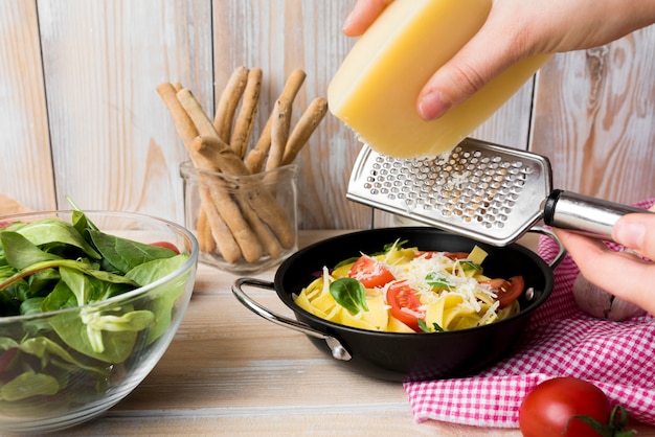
Q: For a 3 cm opening, is the metal cheese grater narrow enough?
A: No.
Q: Find the true width of the glass jar. Measure in cm.
A: 7.9
Q: Give me the width of the breadstick @ x=227, y=207, please. Measure in cm.
A: 1.5
